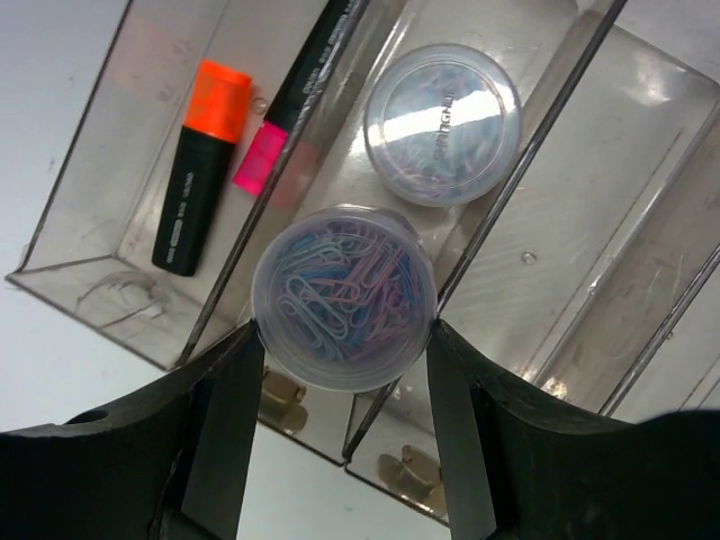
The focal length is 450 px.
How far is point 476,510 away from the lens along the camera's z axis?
3.28 inches

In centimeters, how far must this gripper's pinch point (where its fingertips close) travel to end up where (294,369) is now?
2.2

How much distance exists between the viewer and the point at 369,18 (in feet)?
0.68

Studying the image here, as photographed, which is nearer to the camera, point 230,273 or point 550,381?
point 230,273

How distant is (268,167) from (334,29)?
69mm

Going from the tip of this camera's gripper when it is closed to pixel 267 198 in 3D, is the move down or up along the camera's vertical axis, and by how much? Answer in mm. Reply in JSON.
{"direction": "up", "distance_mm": 48}

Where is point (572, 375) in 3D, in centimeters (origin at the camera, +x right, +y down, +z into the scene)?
(10.0, 4.8, 21.1)

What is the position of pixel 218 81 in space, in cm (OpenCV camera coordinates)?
(-6.7, -9.0, 20.6)

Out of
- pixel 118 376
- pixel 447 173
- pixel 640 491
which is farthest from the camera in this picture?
pixel 118 376

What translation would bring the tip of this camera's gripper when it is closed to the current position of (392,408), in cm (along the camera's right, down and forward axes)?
(2.2, 5.5, 9.5)

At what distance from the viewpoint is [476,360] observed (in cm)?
10.5

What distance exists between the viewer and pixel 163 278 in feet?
0.79

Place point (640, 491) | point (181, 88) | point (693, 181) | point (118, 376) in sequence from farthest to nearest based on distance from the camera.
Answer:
point (118, 376) > point (181, 88) > point (693, 181) > point (640, 491)

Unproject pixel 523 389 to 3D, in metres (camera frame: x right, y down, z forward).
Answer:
(0.032, 0.023, 0.088)

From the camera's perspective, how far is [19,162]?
0.784ft

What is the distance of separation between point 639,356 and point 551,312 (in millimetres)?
58

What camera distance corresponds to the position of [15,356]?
0.26m

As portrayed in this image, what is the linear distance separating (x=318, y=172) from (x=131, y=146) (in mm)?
90

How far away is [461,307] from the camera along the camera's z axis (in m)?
0.23

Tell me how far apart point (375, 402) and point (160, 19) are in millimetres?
183

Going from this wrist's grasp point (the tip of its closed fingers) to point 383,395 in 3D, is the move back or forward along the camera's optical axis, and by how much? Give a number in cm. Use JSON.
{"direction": "forward", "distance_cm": 3.4}

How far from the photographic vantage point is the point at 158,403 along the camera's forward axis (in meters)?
0.08

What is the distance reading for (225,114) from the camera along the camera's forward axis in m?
0.21

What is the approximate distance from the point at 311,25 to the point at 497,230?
13.7 cm

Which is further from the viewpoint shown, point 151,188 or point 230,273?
point 151,188

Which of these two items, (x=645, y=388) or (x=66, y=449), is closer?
(x=66, y=449)

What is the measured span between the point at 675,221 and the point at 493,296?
0.09 metres
